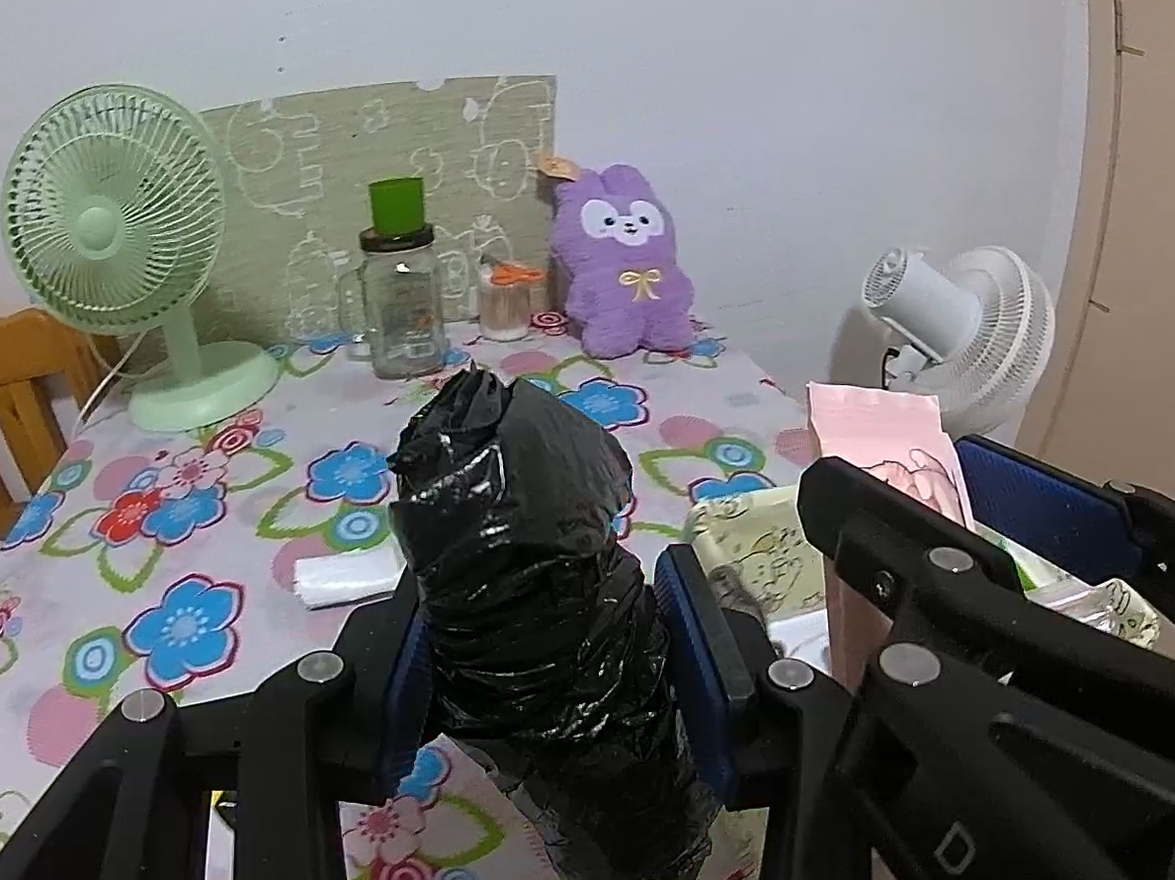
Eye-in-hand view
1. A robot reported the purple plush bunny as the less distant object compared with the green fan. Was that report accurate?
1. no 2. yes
1.
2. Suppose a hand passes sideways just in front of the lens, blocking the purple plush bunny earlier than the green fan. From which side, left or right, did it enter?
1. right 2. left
1.
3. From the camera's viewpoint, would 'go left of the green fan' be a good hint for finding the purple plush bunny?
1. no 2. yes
1.
